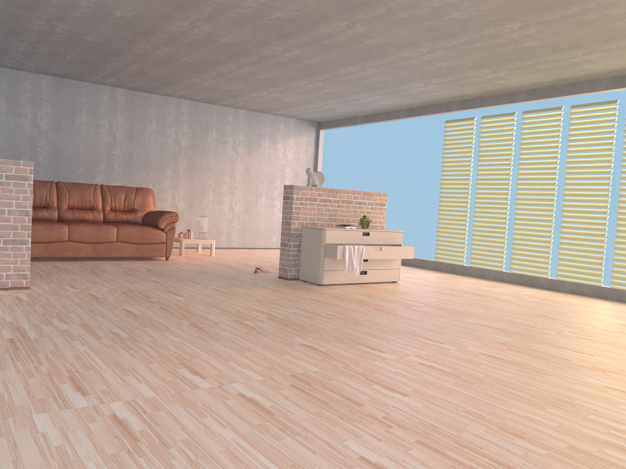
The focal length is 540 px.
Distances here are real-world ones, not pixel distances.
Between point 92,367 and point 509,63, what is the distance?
5.06 m

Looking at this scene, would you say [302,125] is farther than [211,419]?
Yes

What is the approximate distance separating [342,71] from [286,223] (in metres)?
2.00

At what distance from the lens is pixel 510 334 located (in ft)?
12.8

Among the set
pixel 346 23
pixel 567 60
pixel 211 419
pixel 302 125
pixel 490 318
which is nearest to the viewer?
pixel 211 419

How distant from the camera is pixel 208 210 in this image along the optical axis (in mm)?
9336

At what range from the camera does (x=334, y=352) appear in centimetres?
311

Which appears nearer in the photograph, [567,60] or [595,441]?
[595,441]

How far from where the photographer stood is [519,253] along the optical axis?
6.95 metres

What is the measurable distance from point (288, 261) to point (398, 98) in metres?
3.25

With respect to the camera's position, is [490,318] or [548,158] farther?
[548,158]

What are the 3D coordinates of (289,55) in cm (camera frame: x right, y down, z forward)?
(-26, -197, 596)

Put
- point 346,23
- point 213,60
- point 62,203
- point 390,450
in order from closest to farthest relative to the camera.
point 390,450 < point 346,23 < point 213,60 < point 62,203

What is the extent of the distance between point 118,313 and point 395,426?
239 centimetres

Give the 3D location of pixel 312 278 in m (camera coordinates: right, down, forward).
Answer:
(-0.01, 0.48, 5.81)

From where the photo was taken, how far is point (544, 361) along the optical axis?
10.4 feet

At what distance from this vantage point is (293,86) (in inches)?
294

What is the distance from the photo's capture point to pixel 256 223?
9905mm

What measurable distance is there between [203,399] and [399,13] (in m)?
3.58

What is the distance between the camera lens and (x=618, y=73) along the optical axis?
19.2 ft

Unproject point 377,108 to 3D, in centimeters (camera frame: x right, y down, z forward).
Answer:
(103, -202, 868)

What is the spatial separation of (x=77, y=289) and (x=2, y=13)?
2.77 meters

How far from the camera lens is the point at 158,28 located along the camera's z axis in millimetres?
5278
